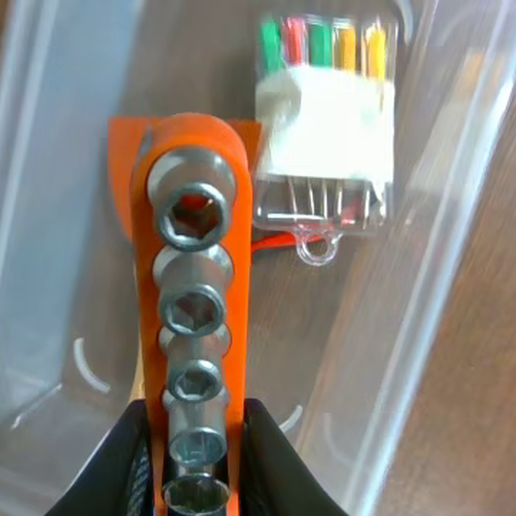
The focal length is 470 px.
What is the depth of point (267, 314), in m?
0.283
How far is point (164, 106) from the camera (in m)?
0.282
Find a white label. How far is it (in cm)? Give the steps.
Pixel: (324, 108)
Endpoints: (257, 117), (393, 130)
Span in pixels = √((393 - 257)² + (130 - 117)²) = 137 px
Actual span ≈ 6.7 cm
Distance = focal length · actual span / span in pixels = 470 · 6.7 / 137 = 23.0 cm
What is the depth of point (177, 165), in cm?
6.8
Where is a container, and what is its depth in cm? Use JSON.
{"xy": [102, 59], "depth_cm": 24.9}
